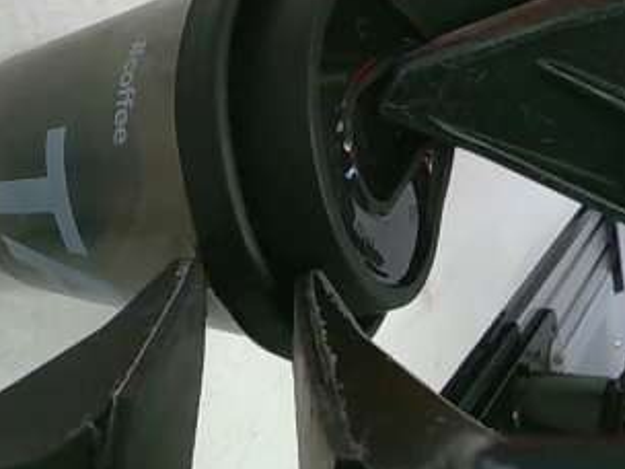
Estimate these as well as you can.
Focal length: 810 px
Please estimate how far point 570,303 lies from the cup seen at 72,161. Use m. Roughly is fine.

Best guess: 0.57 metres.

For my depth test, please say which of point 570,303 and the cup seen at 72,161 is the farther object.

Point 570,303.

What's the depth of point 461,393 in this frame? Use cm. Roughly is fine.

Roughly 48 centimetres.

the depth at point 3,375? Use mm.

Depth: 215 millimetres.

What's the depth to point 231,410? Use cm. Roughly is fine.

30 centimetres.

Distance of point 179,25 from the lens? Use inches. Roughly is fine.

It's 6 inches away.

